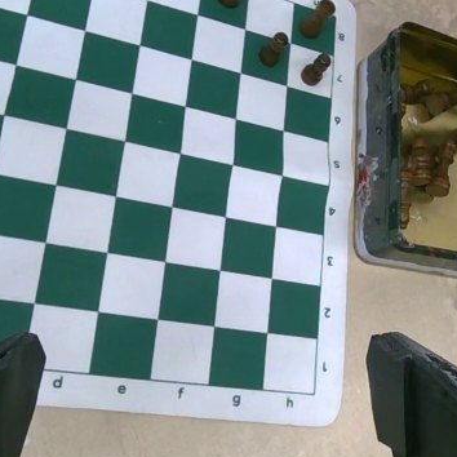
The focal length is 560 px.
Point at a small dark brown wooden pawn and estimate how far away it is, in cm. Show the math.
Pixel: (314, 21)
Endpoints: (303, 35), (332, 4)
Apparent size = √((332 - 303)² + (35 - 4)²) = 42 px
Actual size ≈ 3.1 cm
Depth = focal length · actual size / apparent size = 560 · 3.1 / 42 = 41.3 cm
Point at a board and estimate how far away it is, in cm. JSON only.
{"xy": [78, 178], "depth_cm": 34.6}
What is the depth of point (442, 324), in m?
0.42
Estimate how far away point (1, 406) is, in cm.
12.1
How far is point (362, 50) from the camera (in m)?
0.45
